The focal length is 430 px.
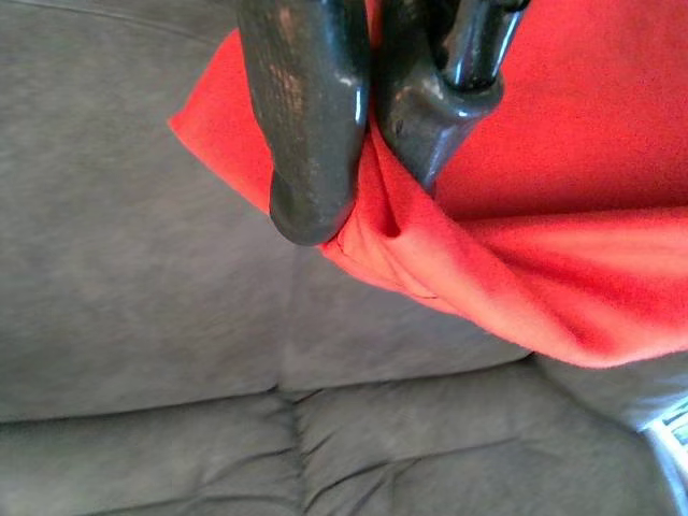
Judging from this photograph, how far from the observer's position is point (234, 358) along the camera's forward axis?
562mm

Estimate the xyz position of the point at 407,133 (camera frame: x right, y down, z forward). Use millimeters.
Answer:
(9, -18, 62)

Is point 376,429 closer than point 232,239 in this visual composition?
No

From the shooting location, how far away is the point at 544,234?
8.5 cm

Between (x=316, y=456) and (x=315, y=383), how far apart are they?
11.1 centimetres

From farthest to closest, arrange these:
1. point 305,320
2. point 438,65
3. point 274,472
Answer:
point 274,472
point 305,320
point 438,65

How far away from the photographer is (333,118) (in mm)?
57

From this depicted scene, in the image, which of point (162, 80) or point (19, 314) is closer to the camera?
point (162, 80)

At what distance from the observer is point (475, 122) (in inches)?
2.36

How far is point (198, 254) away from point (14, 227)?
0.147 metres

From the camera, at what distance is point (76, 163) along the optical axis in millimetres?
335

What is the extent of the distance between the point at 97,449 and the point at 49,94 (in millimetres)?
474

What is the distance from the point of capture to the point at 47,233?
1.178 ft

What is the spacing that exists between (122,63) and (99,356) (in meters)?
0.327

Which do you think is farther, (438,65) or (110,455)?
(110,455)

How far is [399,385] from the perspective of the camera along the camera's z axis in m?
0.709

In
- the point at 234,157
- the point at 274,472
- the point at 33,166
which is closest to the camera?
the point at 234,157

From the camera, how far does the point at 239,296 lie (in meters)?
0.473

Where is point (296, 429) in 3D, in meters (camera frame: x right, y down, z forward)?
(-0.082, 0.277, 0.680)

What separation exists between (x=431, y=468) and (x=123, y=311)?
51.1cm

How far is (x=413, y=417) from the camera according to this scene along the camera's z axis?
2.262 ft

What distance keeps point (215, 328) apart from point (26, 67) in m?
0.305

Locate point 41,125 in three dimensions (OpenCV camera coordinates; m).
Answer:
(-0.230, -0.099, 0.317)
